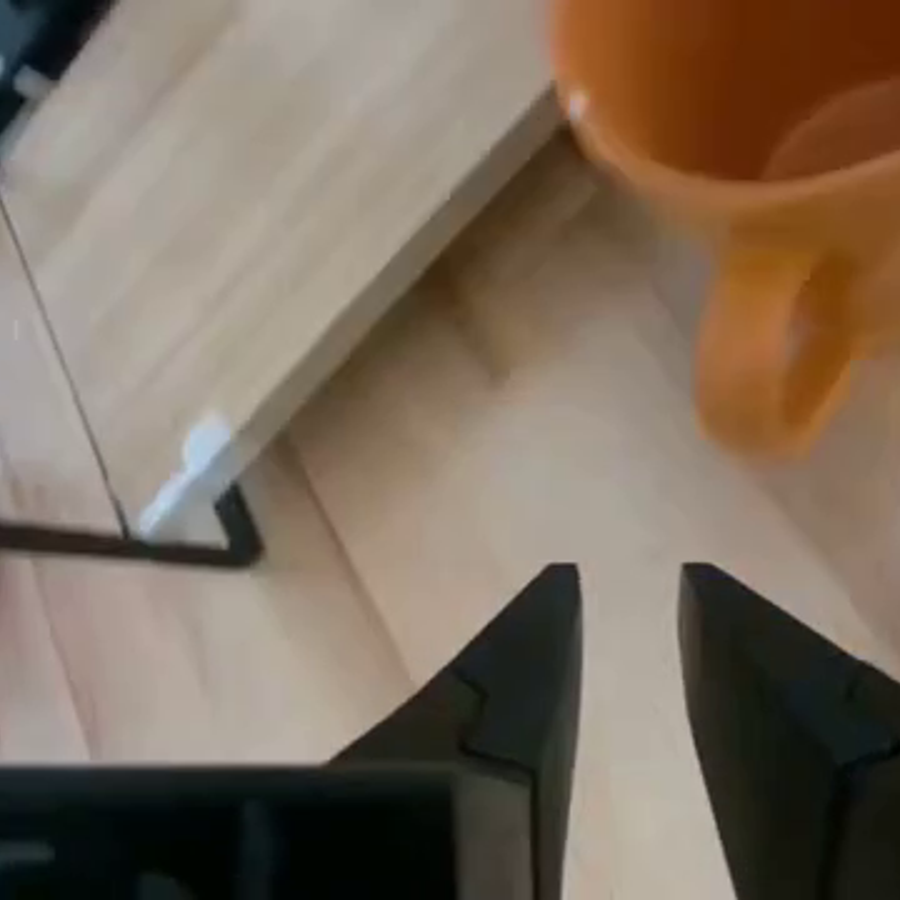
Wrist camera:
Question: What lateral correction lines the TCP up with the orange mug @ (x=851, y=133) (inches)? Return JSON. Positive means right.
Answer: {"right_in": 2.4}

Question: Is the orange mug @ (x=851, y=133) higher or lower than the gripper's aim point in the wrist camera, and by what distance (inches)? Return JSON. Count down as positive.
Answer: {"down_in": -2.4}

Question: How far in front of the end effector tip, along its axis, is the orange mug @ (x=851, y=133) (inches)? Return JSON.
Answer: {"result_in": 4.9}

